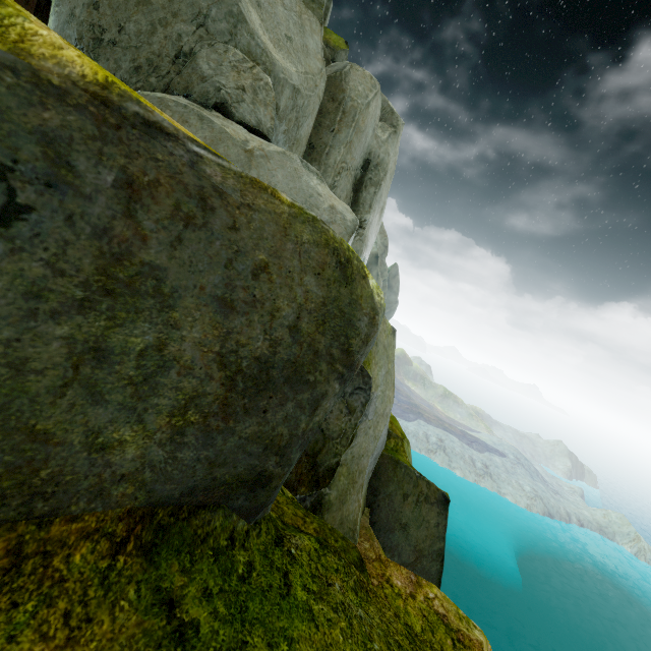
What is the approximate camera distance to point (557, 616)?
41.1 meters

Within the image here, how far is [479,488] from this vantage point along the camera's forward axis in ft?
151

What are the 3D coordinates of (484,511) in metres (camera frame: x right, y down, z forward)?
(20.72, 24.17, 42.38)

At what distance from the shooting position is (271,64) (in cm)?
627

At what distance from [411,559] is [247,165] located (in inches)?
508

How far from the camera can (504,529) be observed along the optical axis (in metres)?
40.5

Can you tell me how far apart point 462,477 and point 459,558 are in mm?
12673

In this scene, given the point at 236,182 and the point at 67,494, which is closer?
the point at 67,494

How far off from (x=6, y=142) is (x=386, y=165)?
49.0 ft

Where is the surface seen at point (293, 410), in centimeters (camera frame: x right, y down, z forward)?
(-11, 30, 113)

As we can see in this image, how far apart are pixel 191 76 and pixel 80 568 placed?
6.96m

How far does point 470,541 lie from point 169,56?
4606 cm

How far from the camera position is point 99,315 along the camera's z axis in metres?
0.84

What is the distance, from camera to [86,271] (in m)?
0.82

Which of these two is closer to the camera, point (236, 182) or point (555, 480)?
point (236, 182)

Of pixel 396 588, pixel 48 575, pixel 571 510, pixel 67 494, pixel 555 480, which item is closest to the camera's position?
pixel 48 575

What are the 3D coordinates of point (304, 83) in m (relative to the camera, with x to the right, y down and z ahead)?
(-0.49, -5.68, 7.65)

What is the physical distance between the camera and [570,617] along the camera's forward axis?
41938mm

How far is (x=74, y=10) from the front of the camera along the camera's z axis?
19.8ft

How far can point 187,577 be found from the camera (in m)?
0.89

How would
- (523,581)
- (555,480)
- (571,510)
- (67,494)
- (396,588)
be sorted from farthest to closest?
(555,480) → (571,510) → (523,581) → (396,588) → (67,494)

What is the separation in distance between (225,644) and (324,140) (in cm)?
1144

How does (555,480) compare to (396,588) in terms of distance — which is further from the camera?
(555,480)
